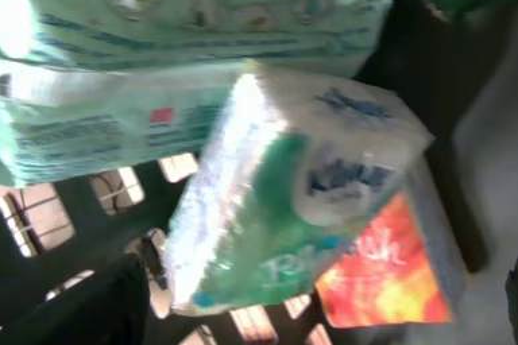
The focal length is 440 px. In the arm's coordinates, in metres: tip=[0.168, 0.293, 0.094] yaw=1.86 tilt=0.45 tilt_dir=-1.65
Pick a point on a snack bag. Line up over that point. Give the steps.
Snack bag: at (317, 142)
Where the gripper would land: (364, 222)
Gap right in the picture ~ -0.005 m
Gap up in the picture ~ 0.028 m
Picture right, in the arm's axes = (cos(yaw), sin(yaw)) = (cos(1.86), sin(1.86)) = (-0.285, 0.958)
Picture up, in the arm's axes = (-sin(yaw), cos(yaw)) = (-0.958, -0.285)
Move = gap right * picture right + gap up * picture up = -0.005 * (-0.285, 0.958) + 0.028 * (-0.958, -0.285) = (-0.025, -0.013) m
Goal = tip + move = (0.168, 0.293) + (-0.025, -0.013) = (0.143, 0.280) m
Length of the move = sqrt((-0.025)**2 + (-0.013)**2) = 0.028 m
Already lined up (within 0.02 m)? 0.028 >= 0.02, so no
